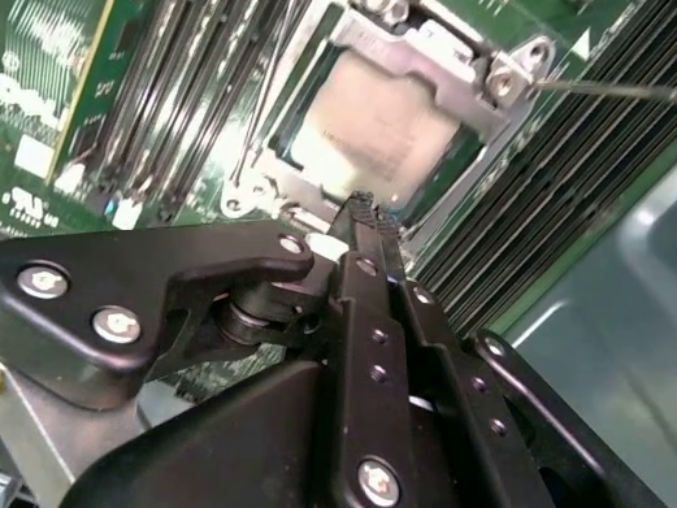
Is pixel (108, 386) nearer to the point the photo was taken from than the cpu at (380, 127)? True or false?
True

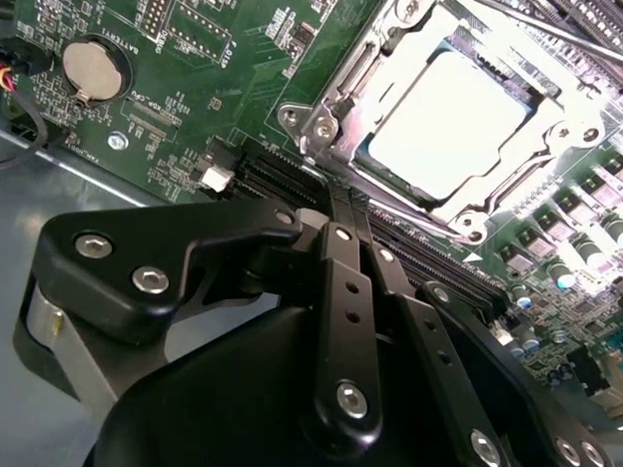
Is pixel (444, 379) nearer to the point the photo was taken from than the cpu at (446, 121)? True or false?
True

